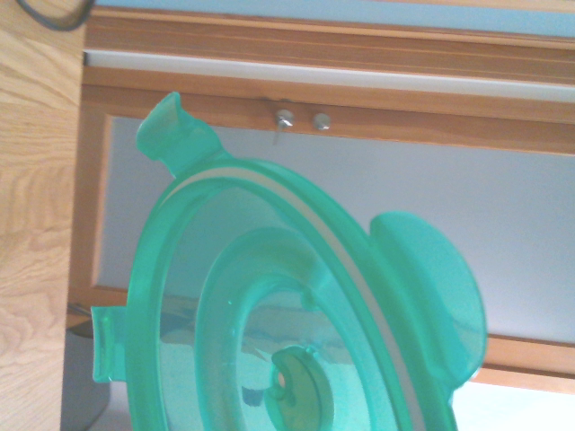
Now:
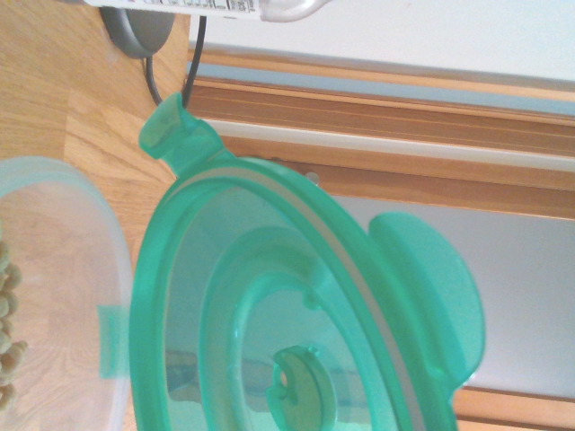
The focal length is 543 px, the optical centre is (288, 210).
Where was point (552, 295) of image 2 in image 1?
out of view
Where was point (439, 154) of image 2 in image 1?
[457, 90]
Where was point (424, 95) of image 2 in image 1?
[436, 22]
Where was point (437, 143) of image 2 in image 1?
[451, 76]
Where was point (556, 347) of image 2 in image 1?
out of view
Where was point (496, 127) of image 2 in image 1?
[519, 57]
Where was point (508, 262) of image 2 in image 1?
[534, 207]
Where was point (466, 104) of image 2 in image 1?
[485, 31]
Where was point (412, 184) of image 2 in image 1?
[429, 123]
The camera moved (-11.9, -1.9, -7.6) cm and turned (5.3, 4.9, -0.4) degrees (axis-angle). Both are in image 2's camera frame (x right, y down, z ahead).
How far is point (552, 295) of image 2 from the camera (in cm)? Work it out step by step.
In image 1: out of view, so can't triangulate
Depth: about 177.2 cm
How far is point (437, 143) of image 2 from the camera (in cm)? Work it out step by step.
In image 1: (451, 76)
Lens distortion: small
With the camera's turn undone = (451, 76) rotated by (-5.3, -4.9, 0.4) degrees = (400, 131)
Shift in x = 400 - 437 = -37 px
Pixels from centre = 400 - 288 = 112 px
Depth = (focal length * move right - pixels from centre * move ahead) / shift = (543 * (-11.9) - 112 * (-7.6)) / (-37) = (-6461.7 - (-851.2)) / (-37) = -5610.5 / (-37) = 151.6 cm
